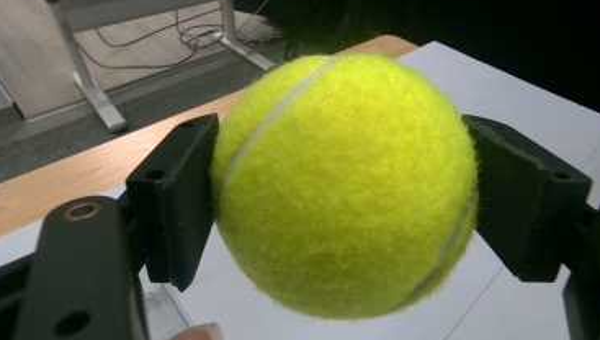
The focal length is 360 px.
Is it the spot at (46,128) or the spot at (491,44) that's closer to the camera? Format: JSON
Answer:
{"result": "spot at (491,44)"}
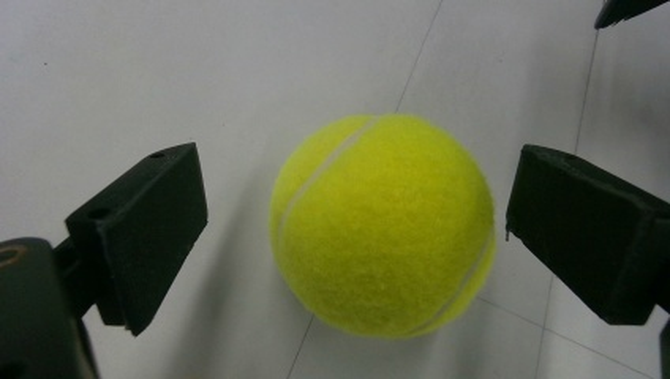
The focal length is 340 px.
Is it the spot at (217,310) or the spot at (296,59) that's closer to the camera? Format: JSON
Answer:
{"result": "spot at (217,310)"}
